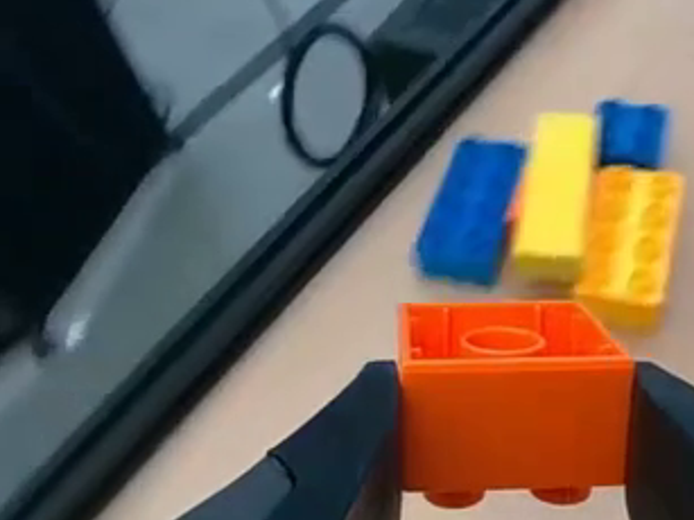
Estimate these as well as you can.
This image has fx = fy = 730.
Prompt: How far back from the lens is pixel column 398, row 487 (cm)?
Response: 9.6

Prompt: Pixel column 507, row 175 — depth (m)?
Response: 0.299

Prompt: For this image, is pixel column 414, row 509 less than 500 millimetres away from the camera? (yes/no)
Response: Yes

